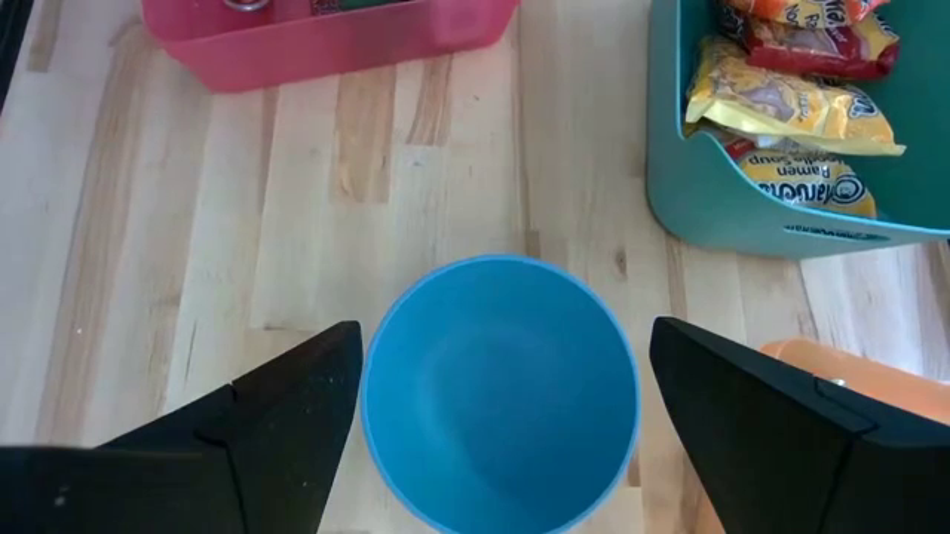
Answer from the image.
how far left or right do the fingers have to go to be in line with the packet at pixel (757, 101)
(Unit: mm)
right by 174 millimetres

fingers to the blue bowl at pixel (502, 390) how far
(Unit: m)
approx. 0.218 metres

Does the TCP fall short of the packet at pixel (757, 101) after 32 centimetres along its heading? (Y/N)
N

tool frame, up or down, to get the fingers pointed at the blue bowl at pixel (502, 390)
down

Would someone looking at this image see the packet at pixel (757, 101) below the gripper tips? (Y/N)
N

